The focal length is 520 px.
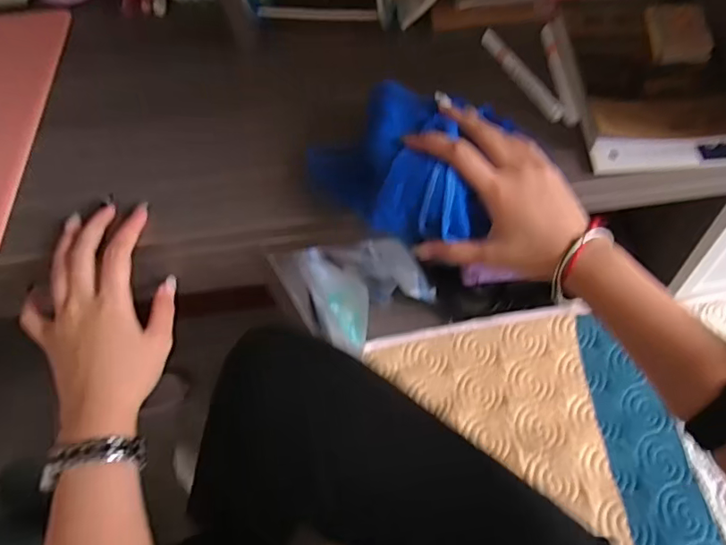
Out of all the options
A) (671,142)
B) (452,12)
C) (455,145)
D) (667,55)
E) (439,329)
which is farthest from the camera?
(439,329)

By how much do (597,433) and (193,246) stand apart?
47.2 centimetres

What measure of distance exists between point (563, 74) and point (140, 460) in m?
0.47

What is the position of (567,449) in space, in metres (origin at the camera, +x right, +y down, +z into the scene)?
(0.235, 0.203, 0.556)

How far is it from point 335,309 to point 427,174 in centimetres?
22.7

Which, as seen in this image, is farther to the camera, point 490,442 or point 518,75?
point 490,442

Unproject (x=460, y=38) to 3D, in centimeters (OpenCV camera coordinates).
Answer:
(10.1, -23.1, 52.1)

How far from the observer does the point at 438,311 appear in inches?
28.25

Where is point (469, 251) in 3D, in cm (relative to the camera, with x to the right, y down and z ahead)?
(8.3, -1.6, 39.0)

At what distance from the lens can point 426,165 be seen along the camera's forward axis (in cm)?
38.3

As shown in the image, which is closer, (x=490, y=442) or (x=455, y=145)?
(x=455, y=145)

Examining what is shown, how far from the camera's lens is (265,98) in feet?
1.83

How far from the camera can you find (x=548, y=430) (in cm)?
57.7

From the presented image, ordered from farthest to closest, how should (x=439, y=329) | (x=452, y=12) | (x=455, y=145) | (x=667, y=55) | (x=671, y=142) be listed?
(x=439, y=329), (x=452, y=12), (x=667, y=55), (x=671, y=142), (x=455, y=145)

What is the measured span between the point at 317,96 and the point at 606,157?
11.75 inches

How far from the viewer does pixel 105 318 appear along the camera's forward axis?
0.42 metres

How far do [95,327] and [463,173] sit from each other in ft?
0.95

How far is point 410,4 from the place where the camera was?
535 millimetres

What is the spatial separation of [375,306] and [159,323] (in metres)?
0.33

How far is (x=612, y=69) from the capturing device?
18.50 inches

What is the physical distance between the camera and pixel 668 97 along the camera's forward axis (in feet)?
1.42

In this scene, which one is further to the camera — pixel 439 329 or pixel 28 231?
pixel 439 329

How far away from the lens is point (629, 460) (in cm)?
53.8
